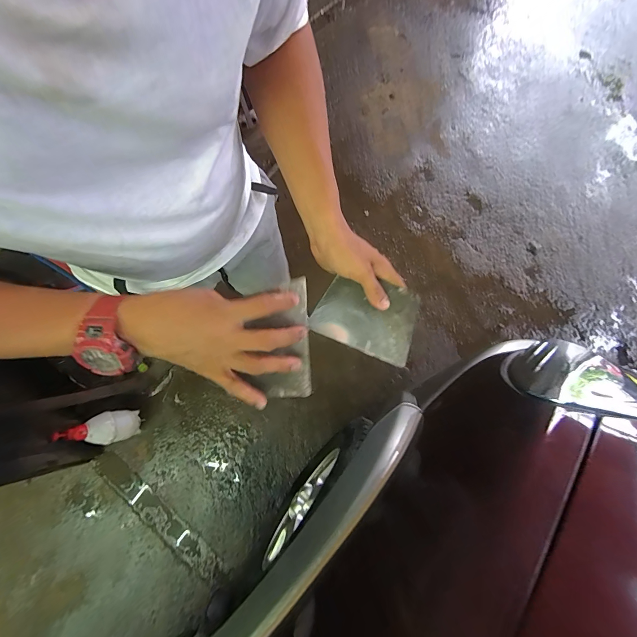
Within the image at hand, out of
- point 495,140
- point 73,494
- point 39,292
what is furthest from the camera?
point 495,140

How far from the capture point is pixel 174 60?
0.21 m

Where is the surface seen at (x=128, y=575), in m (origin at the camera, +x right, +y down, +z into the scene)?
(-0.692, 0.935, 1.153)

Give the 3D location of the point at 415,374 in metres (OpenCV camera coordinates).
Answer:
(0.423, 0.245, 1.380)

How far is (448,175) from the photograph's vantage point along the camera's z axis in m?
1.66

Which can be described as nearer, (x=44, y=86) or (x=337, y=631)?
(x=44, y=86)

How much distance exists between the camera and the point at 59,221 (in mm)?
264

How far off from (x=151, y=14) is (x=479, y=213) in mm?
1707

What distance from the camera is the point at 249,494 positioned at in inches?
48.51

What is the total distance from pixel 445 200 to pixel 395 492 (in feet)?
4.49

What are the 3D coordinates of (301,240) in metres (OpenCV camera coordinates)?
(-0.080, -0.372, 1.517)

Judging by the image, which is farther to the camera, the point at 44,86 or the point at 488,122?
the point at 488,122

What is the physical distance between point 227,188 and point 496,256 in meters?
1.52

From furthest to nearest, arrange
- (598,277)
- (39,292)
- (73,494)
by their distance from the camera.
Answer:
1. (598,277)
2. (73,494)
3. (39,292)

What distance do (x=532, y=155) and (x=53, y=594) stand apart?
288.5cm

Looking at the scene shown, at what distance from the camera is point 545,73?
182.1 cm

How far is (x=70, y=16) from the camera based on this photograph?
16.3cm

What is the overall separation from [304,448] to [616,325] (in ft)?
5.03

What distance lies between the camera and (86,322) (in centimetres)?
29.5

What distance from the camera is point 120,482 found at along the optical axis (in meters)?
1.23

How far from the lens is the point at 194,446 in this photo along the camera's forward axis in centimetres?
127.4

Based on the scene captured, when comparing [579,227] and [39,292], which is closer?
[39,292]

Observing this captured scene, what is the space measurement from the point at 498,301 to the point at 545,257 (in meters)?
0.35
